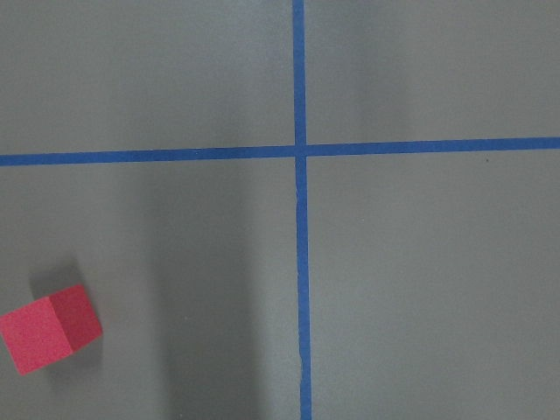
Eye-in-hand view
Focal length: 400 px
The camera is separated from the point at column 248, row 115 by 14.1in.
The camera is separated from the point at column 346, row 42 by 13.8in.
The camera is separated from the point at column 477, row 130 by 13.7in.
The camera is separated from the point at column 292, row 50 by 13.9in.
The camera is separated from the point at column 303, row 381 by 14.3in.
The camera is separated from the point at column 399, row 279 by 14.0in.
